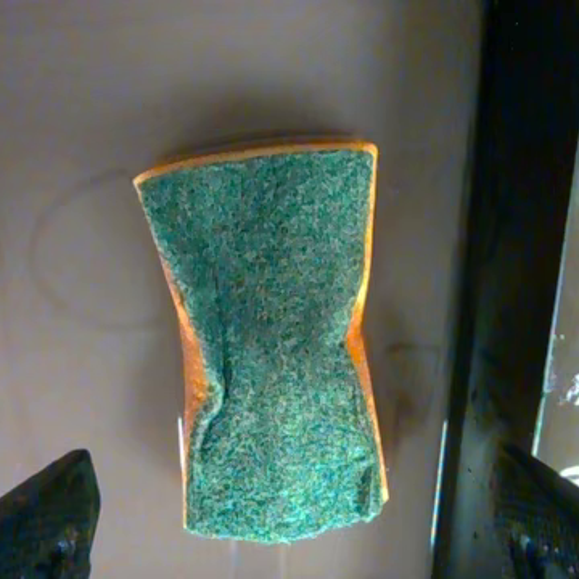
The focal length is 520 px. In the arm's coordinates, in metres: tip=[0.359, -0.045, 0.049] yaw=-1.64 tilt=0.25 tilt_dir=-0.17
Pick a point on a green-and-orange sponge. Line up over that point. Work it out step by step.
Green-and-orange sponge: at (272, 340)
Where the gripper would land: (290, 407)
Error right in the image ≈ -0.004 m
Error up in the image ≈ 0.017 m
Image right, in the arm's axes = (cos(yaw), sin(yaw)) = (cos(-1.64), sin(-1.64)) = (-0.069, -0.998)
Image up, in the arm's axes = (-sin(yaw), cos(yaw)) = (0.998, -0.069)
Move = error right × image right + error up × image up = -0.004 × (-0.069, -0.998) + 0.017 × (0.998, -0.069) = (0.017, 0.003) m
Goal = tip + move = (0.359, -0.045) + (0.017, 0.003) = (0.376, -0.042) m
Distance to move = √(0.017² + 0.003²) = 0.017 m
Lined up before the move (within 0.02 m)? 0.017 < 0.02, so yes
